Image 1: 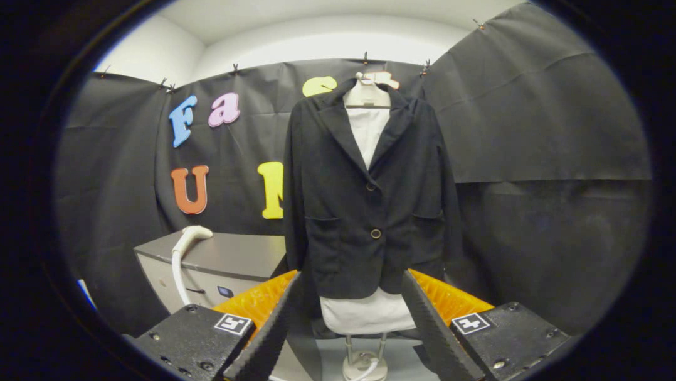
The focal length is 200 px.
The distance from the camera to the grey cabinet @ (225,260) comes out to 442 mm.
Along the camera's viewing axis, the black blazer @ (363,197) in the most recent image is 463 mm out.
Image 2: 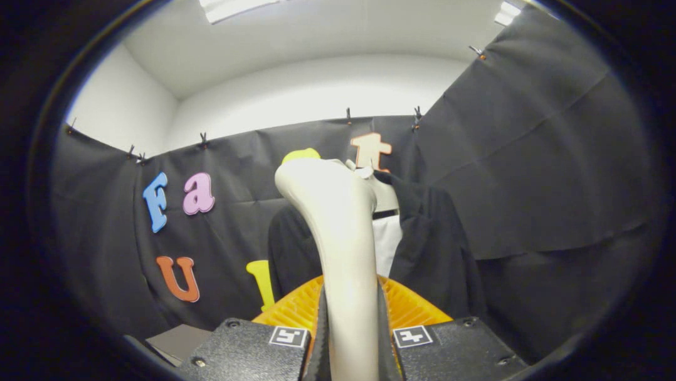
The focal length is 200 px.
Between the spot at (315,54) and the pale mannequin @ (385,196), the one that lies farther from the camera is the spot at (315,54).
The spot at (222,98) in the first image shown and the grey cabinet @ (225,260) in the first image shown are 1006 mm apart.
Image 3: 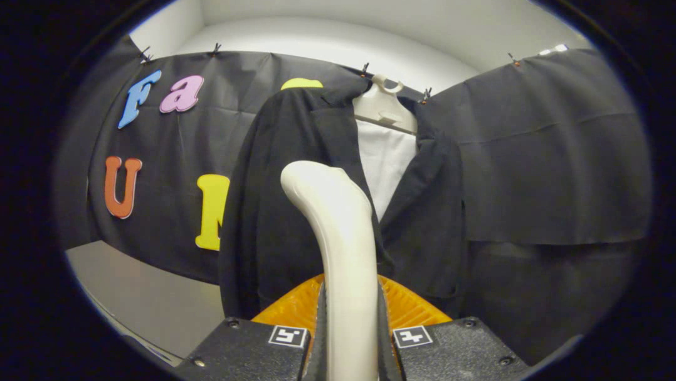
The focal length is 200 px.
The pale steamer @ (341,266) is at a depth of 109 mm.
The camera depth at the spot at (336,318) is 88 mm.
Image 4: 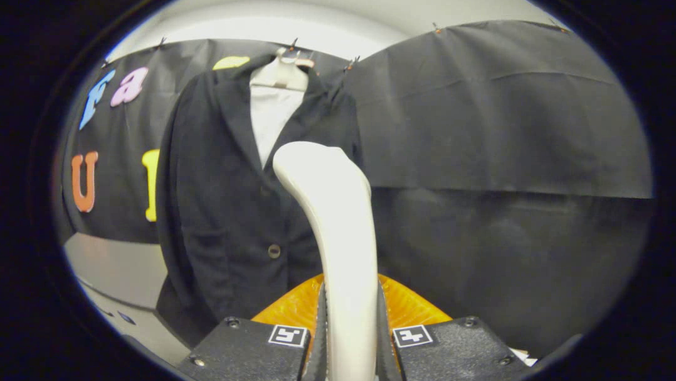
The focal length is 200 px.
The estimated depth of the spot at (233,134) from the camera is 284 mm.
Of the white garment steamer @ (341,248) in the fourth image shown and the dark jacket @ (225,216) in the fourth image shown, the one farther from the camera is the dark jacket.
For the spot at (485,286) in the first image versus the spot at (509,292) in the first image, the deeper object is the spot at (485,286) in the first image.
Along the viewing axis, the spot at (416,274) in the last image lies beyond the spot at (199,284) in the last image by 314 mm.
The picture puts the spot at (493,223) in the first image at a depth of 538 mm.
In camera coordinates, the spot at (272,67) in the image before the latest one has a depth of 690 mm.
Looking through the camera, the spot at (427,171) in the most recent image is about 562 mm away.
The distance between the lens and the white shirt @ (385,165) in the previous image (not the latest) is 290 mm.
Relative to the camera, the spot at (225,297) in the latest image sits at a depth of 270 mm.
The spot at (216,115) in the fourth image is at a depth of 274 mm.
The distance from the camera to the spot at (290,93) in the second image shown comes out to 1136 mm.
